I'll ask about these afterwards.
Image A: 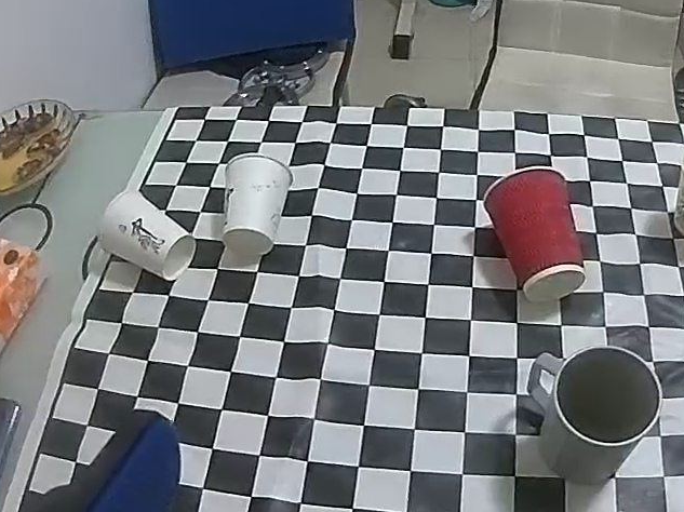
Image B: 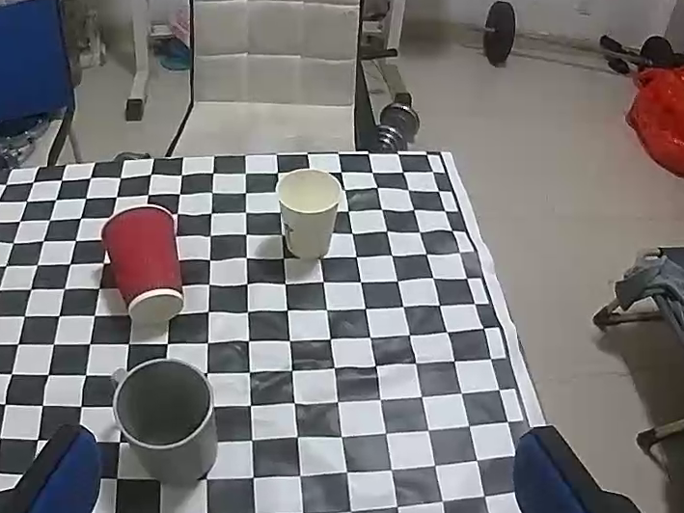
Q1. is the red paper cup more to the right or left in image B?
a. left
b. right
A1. a.

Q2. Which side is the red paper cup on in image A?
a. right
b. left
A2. a.

